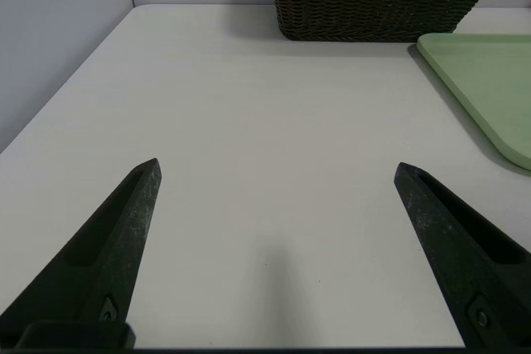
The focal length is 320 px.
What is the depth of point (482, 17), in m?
0.50
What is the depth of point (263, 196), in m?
0.23
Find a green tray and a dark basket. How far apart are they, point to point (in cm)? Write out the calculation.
Green tray: pixel (501, 70), depth ≈ 36.9 cm
Dark basket: pixel (313, 20), depth ≈ 41.1 cm
Difference across the image ≈ 22.8 cm
Depth difference = 41.1 - 36.9 = 4.2 cm
Straight-line distance = √(difference across the image² + depth difference²) = √(22.8² + 4.2²) = 23.2 cm
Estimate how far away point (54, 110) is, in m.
0.32
